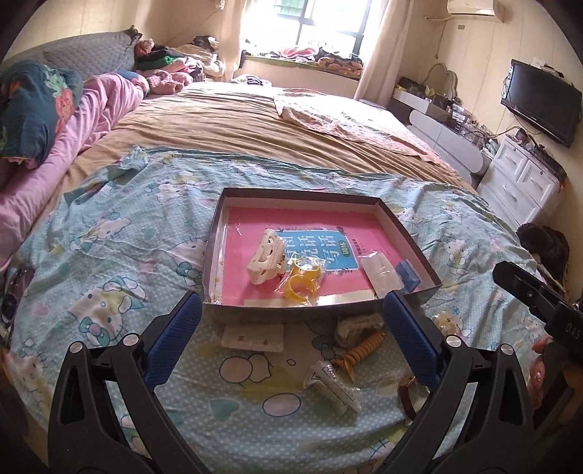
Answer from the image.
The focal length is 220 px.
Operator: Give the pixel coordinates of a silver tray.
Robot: Not in view
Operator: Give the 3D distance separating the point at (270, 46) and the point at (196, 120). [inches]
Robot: Roughly 99.2 in
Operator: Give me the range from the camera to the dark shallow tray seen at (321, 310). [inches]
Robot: Roughly 8.5 in
